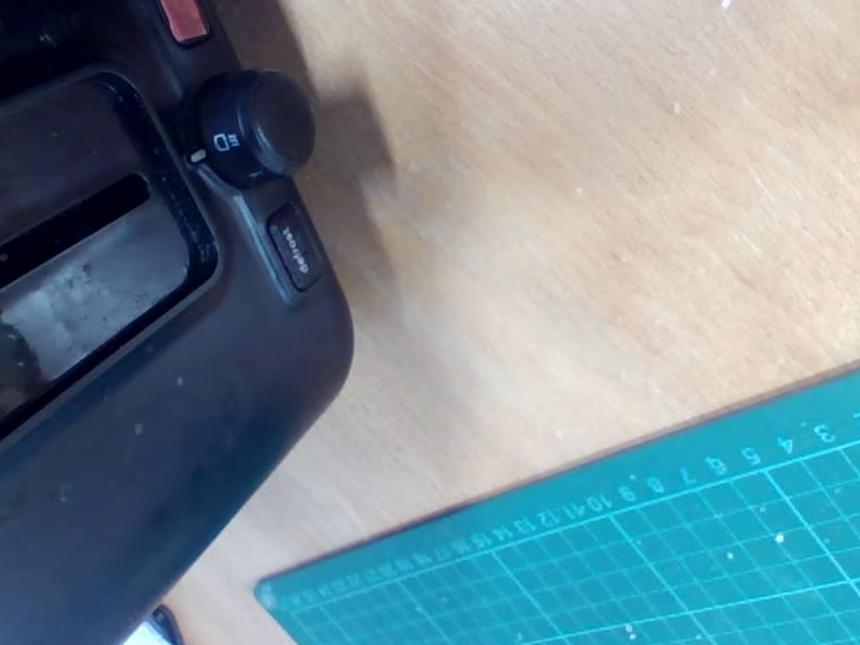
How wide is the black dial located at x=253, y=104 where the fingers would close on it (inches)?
1.7

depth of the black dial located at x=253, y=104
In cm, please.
29.6

